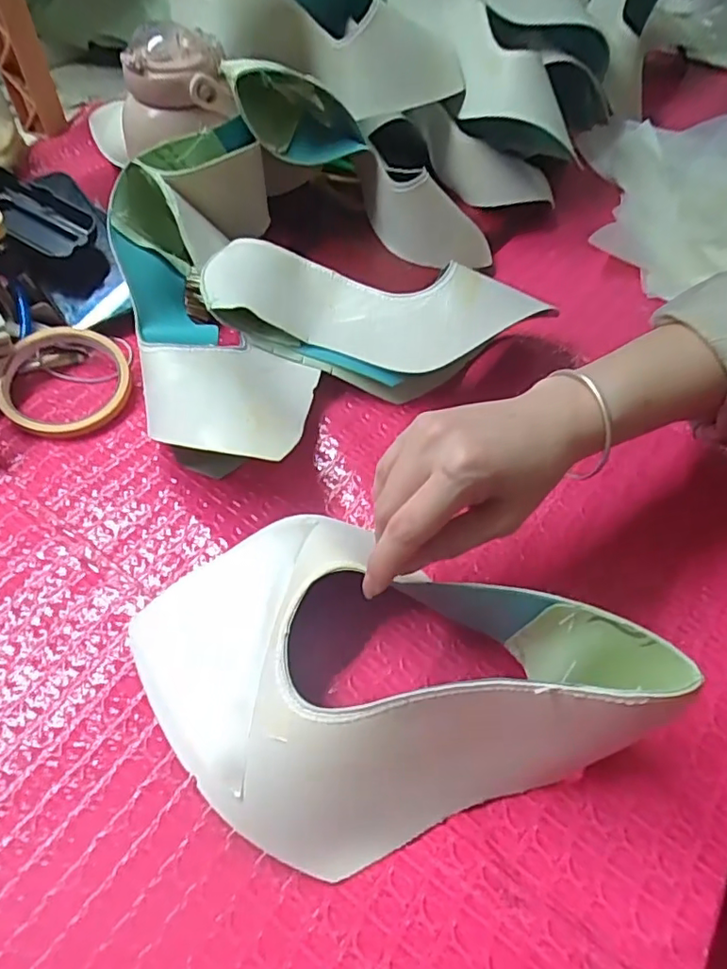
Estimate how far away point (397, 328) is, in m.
0.39
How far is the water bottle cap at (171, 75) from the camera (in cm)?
45.7
